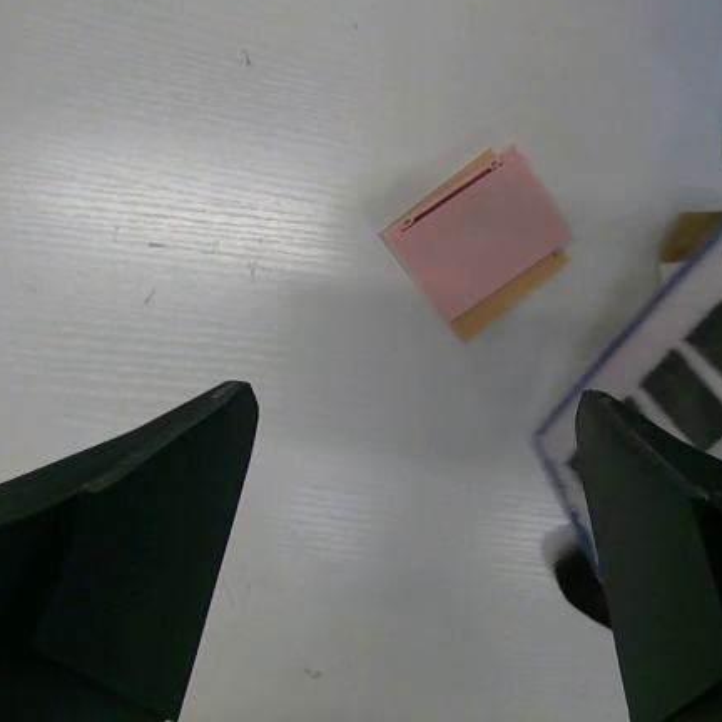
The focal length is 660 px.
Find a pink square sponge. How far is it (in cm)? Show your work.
Pixel: (478, 236)
Opposite edges: (421, 289), (547, 191)
Span in the image = √((547 − 421)² + (289 − 191)²) = 160 px
Physical span ≈ 7.4 cm
Distance = focal length × physical span / span in the image = 660 × 7.4 / 160 = 30.5 cm
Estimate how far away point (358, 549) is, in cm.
33.8
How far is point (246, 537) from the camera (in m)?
0.330
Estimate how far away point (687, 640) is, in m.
0.088
